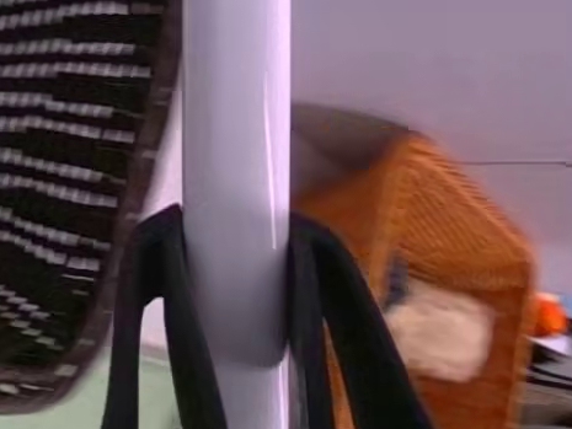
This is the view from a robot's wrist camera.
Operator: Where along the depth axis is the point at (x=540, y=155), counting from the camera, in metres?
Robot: 0.484 metres
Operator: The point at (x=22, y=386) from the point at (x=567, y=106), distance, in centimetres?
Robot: 30.5 centimetres
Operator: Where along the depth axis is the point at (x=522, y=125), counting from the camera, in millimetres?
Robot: 451 millimetres
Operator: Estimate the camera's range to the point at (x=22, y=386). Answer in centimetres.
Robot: 23.1 centimetres
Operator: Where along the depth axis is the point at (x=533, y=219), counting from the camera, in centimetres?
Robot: 60.0 centimetres
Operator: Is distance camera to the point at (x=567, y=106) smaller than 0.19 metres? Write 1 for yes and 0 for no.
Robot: 0
